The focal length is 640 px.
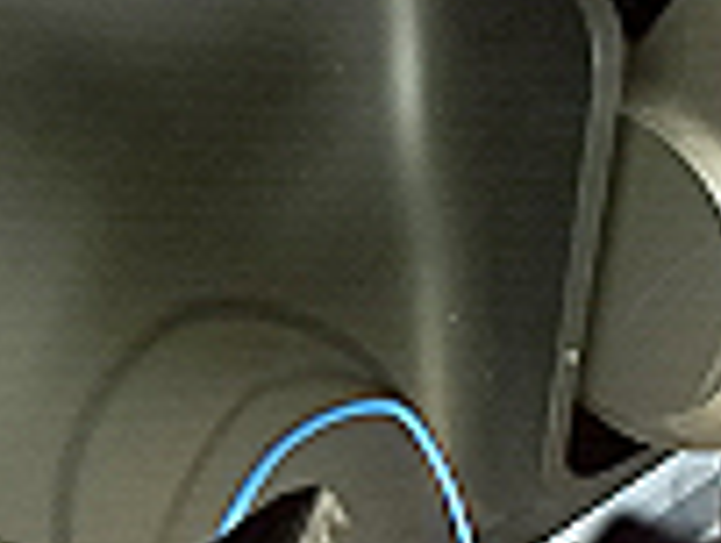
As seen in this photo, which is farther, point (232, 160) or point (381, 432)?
point (381, 432)

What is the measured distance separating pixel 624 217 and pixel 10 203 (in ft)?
0.50

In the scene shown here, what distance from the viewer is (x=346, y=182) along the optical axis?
178mm

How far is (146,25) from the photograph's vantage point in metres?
0.14

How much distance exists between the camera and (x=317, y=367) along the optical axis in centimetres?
19.3

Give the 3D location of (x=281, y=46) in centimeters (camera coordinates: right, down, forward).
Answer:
(-1.9, -5.5, 15.8)

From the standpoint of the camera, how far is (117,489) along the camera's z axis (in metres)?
0.17

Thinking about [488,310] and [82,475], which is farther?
[488,310]

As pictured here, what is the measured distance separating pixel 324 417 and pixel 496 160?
86mm

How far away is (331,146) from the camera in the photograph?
0.17 m

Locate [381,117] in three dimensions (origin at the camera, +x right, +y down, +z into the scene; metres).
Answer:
(0.006, -0.043, 0.177)

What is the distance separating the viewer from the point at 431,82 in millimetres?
176

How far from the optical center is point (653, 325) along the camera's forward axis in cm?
17.6

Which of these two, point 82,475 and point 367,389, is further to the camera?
point 367,389

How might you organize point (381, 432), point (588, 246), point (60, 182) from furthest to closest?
point (381, 432)
point (588, 246)
point (60, 182)

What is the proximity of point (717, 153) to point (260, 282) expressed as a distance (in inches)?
4.75

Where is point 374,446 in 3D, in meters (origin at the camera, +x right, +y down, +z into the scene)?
(0.005, 0.058, 0.212)

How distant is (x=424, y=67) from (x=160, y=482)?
135 mm

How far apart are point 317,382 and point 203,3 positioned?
0.11 m

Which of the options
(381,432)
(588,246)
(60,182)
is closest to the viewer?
(60,182)

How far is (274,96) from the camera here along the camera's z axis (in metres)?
0.16

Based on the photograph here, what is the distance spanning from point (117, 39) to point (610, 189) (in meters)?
0.13

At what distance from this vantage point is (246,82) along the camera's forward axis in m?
0.16
